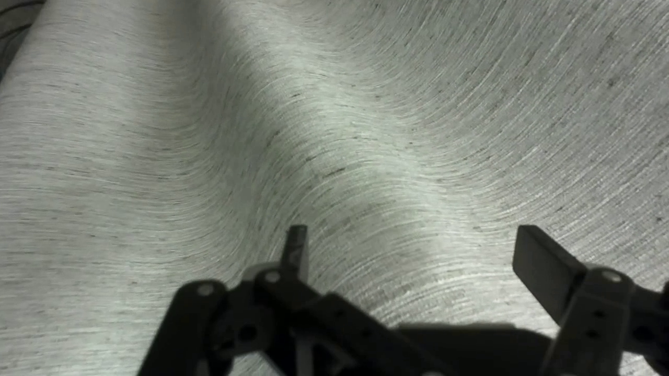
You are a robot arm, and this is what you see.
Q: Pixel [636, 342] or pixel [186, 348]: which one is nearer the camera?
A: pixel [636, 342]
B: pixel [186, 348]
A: B
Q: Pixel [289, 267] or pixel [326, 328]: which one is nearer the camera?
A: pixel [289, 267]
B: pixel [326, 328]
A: B
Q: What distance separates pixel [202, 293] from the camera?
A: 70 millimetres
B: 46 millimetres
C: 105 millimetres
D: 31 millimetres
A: C
